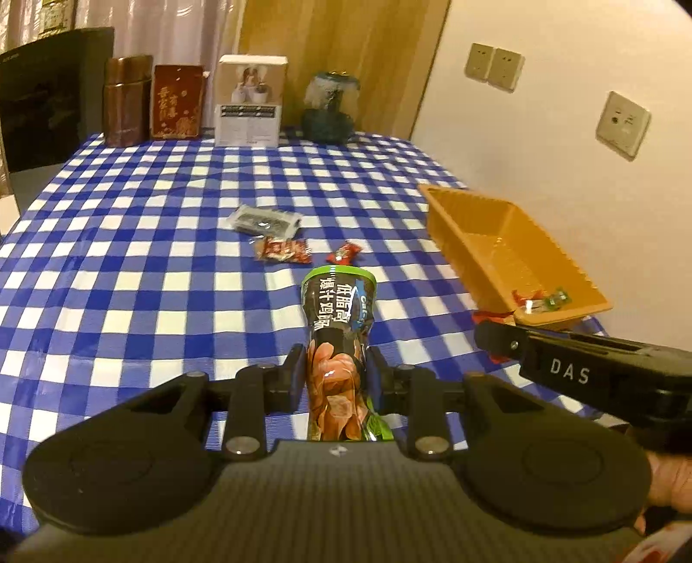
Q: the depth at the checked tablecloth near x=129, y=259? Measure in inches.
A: about 12.2 in
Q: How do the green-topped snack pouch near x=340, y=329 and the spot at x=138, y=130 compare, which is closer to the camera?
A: the green-topped snack pouch near x=340, y=329
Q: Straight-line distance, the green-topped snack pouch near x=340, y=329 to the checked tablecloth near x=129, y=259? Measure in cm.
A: about 28.3 cm
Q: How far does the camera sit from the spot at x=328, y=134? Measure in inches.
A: about 26.4 in
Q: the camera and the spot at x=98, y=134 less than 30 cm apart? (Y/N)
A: N
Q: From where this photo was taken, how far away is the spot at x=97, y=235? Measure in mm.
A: about 323 mm
